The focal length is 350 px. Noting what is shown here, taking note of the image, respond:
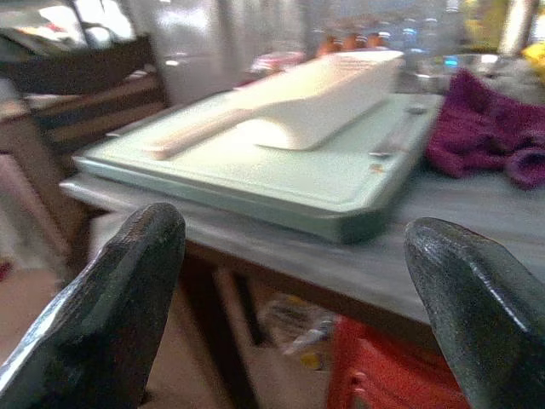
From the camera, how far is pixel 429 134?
30.1 centimetres

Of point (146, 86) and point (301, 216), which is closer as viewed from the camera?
point (301, 216)

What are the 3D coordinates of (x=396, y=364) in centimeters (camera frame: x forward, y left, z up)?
(43.6, -15.2, -20.4)

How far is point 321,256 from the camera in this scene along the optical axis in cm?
23.0

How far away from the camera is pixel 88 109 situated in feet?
3.135

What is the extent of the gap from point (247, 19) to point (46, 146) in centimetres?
64.3

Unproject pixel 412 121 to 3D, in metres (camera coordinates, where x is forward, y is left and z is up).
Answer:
(0.344, -0.136, 0.081)

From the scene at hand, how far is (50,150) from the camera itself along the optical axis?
945mm

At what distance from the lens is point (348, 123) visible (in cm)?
35.9

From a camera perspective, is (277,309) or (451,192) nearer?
(451,192)

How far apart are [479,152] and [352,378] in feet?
1.243

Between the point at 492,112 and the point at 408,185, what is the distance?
0.106 metres

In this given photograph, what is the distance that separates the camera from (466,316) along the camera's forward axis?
0.074 meters

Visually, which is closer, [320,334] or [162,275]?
[162,275]

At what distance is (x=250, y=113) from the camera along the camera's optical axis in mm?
299

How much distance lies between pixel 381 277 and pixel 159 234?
0.523 ft

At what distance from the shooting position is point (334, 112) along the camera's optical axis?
0.329 meters

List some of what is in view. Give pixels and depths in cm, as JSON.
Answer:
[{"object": "pale green tray", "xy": [280, 175], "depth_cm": 28.5}]
